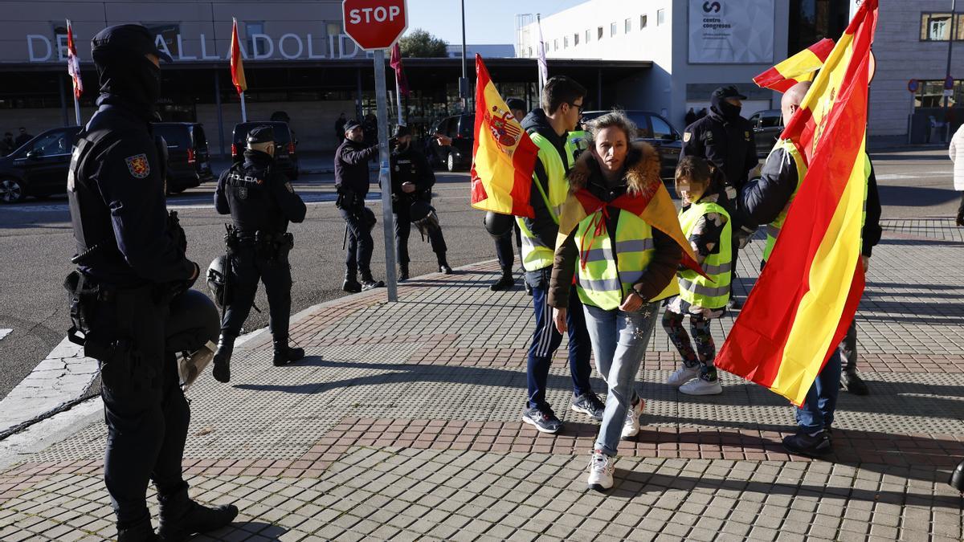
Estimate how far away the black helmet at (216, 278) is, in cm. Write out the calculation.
Endpoints: (225, 254), (219, 307)
True span ≈ 39.1 cm
Apparent span = sqrt((225 - 219)^2 + (307 - 254)^2) = 53 px
Focal length ≈ 800 px
Distance from the camera = focal length * true span / apparent span = 800 * 39.1 / 53 = 590.2 cm
